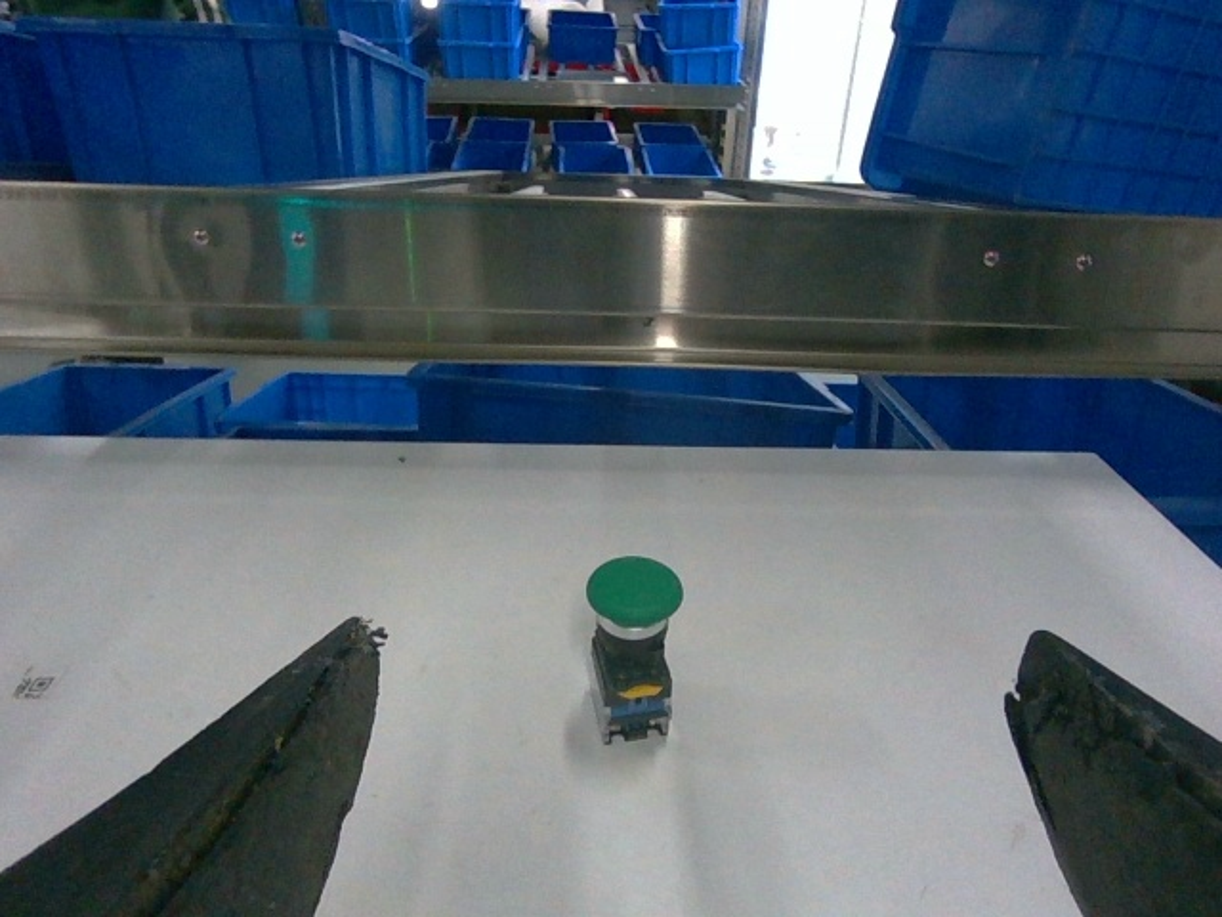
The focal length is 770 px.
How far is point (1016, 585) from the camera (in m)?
0.43
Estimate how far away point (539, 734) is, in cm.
32.5
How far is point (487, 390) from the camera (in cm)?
80.8
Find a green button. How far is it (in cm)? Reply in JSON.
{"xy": [634, 650], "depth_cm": 29.8}
